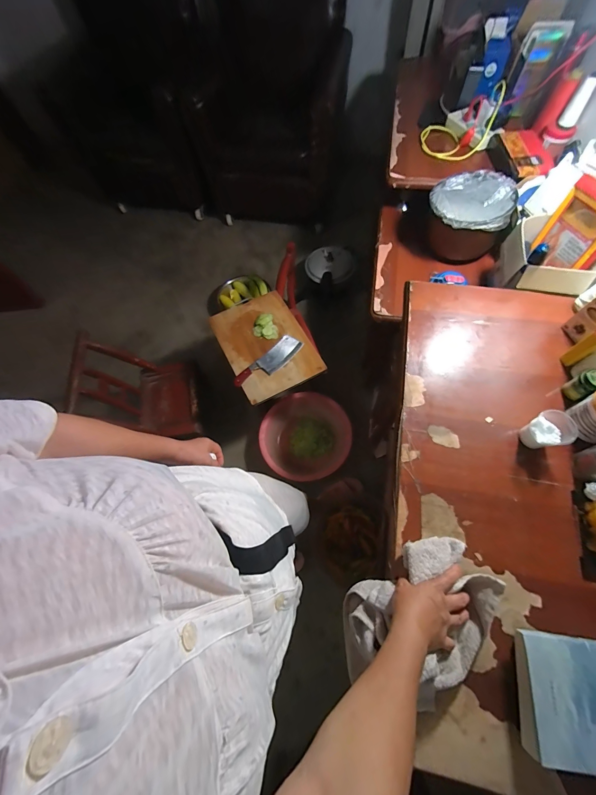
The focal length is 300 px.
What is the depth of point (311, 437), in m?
1.22
